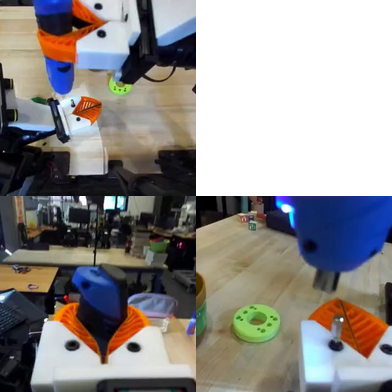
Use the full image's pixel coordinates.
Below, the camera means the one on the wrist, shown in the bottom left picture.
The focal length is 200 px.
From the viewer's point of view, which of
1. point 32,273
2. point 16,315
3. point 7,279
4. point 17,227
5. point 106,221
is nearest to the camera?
point 16,315

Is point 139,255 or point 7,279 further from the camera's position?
point 139,255

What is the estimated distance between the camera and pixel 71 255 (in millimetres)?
2511

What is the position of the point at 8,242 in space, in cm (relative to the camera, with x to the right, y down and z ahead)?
(-129.8, -76.0, 290.1)

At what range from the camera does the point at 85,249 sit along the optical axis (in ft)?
9.39

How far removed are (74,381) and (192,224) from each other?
475.0 cm

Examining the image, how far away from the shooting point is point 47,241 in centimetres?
403.1

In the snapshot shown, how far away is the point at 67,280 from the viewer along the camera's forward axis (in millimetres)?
2978

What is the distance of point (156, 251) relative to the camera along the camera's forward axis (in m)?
2.12

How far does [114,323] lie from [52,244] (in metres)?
3.99

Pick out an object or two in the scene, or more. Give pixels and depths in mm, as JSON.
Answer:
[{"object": "screwdriver", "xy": [99, 297], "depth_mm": 149}]

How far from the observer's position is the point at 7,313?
33.88 inches

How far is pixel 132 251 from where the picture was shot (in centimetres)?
249.8

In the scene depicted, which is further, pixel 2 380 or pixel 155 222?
pixel 155 222

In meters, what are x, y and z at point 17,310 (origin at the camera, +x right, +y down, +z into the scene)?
(-0.372, 0.074, 0.927)

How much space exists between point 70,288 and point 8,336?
2.16 m

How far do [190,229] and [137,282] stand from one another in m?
2.15

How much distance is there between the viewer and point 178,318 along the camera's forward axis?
2668 millimetres
